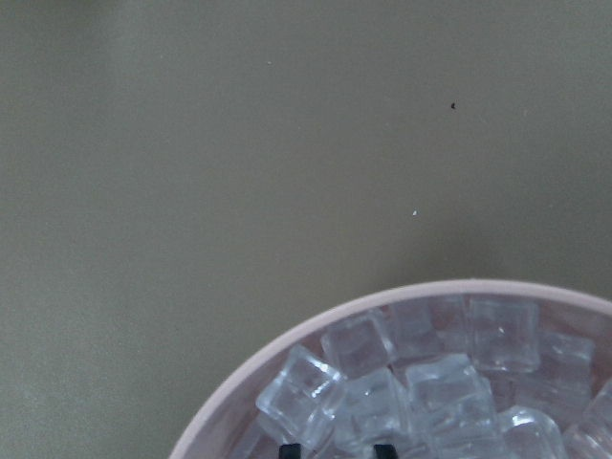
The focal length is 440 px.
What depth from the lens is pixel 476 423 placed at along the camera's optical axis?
6.79 inches

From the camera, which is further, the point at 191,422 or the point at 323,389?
the point at 191,422

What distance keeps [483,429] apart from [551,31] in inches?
7.12

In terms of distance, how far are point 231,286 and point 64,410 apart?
0.113 m

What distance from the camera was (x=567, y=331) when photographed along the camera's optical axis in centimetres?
18.4

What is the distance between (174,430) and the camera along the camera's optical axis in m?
0.229

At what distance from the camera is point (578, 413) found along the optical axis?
0.176m

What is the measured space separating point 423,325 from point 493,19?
5.80 inches

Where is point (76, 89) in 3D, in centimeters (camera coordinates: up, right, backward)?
(7.4, -11.9, -23.0)

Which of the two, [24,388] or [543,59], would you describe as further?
[24,388]

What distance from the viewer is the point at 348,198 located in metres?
0.219

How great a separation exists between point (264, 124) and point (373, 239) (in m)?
0.078

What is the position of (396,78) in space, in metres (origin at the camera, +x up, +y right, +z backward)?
(0.074, 0.043, -0.215)

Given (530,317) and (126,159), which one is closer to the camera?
(530,317)

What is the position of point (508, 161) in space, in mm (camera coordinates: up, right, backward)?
(34, 96, -211)

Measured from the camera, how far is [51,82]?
0.231 m

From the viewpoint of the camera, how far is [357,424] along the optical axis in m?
0.170

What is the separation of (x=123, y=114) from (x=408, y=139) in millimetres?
144

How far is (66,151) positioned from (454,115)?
0.197 metres

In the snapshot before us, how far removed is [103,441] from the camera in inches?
9.17

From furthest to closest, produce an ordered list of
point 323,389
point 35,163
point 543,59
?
point 35,163, point 543,59, point 323,389

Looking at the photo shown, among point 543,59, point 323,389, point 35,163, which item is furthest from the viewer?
point 35,163

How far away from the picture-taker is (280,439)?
171 millimetres
